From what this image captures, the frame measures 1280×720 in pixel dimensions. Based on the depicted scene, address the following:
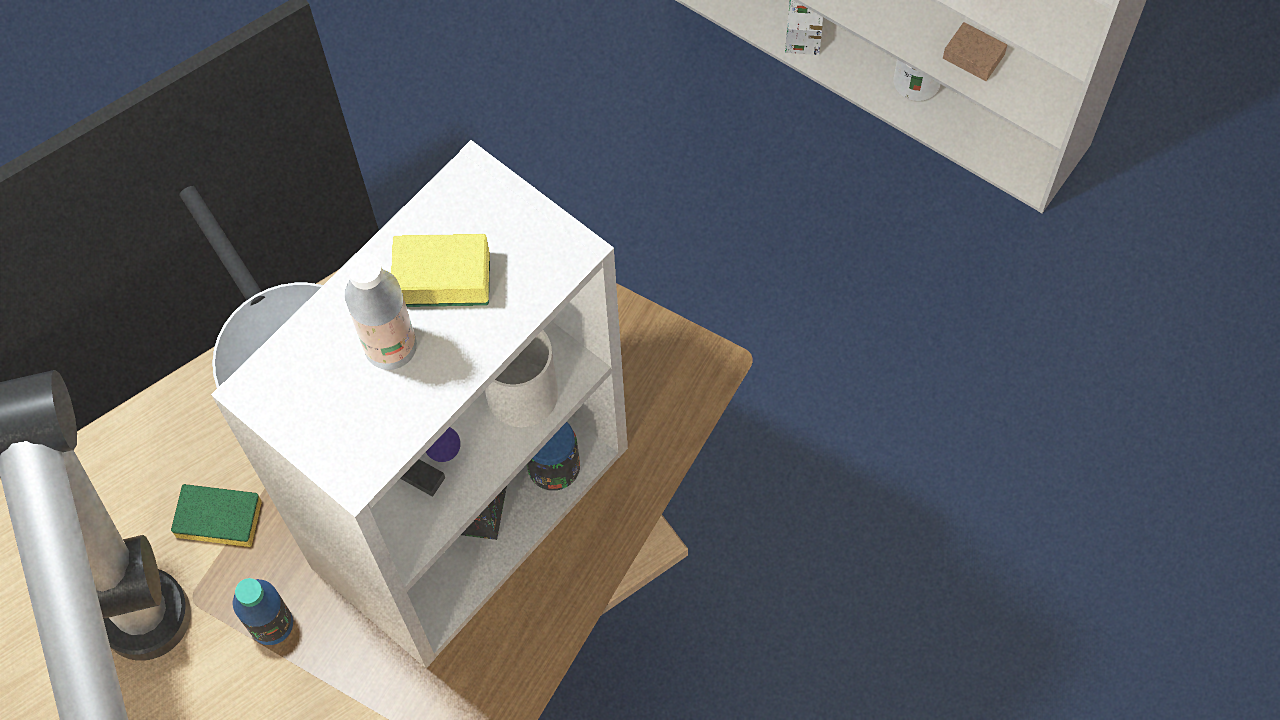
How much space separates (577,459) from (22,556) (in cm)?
68.5

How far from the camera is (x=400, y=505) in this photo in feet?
6.69

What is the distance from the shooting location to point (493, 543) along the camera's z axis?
2295 millimetres

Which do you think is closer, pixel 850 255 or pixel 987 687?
pixel 987 687

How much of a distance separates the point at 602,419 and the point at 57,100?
1.68m

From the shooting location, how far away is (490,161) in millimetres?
1911

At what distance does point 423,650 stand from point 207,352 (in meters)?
0.52

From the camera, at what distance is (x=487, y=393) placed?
203.4 cm

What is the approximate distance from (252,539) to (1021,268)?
5.103 ft

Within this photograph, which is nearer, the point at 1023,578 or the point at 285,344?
the point at 285,344

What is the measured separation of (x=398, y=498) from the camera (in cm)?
204.3

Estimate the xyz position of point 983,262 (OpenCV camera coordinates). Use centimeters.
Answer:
(60.2, -17.1, 330.7)

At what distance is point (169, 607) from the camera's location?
225.1cm

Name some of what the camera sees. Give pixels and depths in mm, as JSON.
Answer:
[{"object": "sponge", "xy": [442, 269], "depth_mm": 1817}, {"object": "bottle", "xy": [262, 611], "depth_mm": 2174}]

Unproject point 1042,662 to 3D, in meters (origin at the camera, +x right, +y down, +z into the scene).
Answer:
(0.642, 0.483, 3.012)

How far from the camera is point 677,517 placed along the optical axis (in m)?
3.12

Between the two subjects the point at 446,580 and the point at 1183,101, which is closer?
the point at 446,580

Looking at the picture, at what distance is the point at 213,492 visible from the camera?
2.32 m
